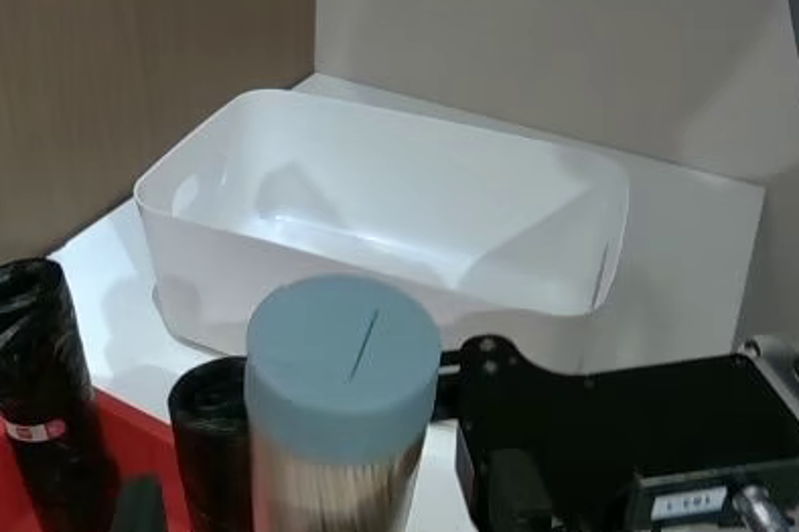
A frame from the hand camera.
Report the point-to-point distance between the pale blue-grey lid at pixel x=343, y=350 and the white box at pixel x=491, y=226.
approx. 45.2cm
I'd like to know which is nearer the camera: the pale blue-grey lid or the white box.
the pale blue-grey lid
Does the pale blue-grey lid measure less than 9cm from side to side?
yes
